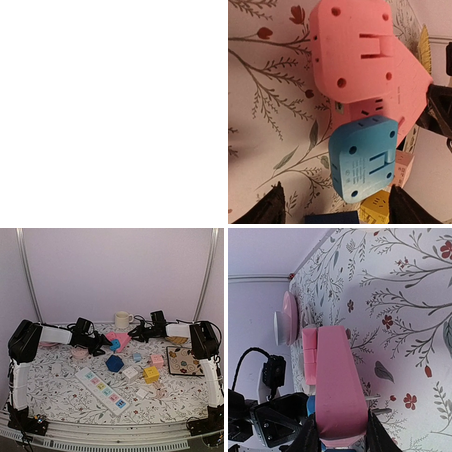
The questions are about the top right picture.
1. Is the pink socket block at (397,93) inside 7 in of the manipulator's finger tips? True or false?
true
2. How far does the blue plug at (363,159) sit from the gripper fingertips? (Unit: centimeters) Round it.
3 cm
